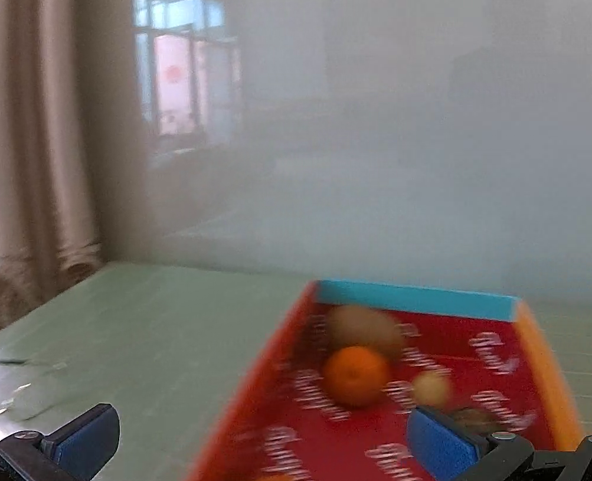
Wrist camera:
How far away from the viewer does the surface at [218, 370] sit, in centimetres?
About 32.0 cm

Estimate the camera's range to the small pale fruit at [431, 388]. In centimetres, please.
About 25.8 cm

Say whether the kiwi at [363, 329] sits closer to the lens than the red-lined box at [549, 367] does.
No

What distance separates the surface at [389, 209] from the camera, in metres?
About 0.493 m

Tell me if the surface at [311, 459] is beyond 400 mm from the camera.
No

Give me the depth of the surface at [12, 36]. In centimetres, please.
About 47.8 cm

